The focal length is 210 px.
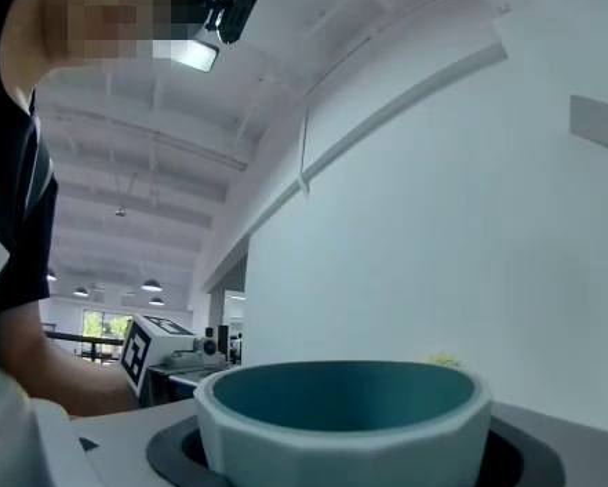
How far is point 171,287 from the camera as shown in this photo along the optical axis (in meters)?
6.59

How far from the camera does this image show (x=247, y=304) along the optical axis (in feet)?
5.84

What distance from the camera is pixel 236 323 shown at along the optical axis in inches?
220.95

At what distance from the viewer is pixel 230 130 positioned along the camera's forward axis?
2.59 metres

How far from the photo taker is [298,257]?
123.3 cm

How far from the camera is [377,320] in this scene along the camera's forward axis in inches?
26.09

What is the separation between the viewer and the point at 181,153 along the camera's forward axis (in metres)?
3.15

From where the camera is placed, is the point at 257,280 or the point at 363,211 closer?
the point at 363,211

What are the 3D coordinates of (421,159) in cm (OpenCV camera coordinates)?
(42.7, -33.9, 70.3)

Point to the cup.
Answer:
(345, 482)

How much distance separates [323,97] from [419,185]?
129.6cm

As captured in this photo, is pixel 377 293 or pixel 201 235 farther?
pixel 201 235

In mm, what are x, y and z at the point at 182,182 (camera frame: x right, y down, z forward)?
(-2166, -1116, 3628)

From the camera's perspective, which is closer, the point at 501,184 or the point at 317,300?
the point at 501,184

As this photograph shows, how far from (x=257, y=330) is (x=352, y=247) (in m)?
1.05

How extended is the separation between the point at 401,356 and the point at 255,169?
2491mm

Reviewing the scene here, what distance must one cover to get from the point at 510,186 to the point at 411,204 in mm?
332

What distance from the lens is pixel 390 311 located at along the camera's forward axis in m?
0.63
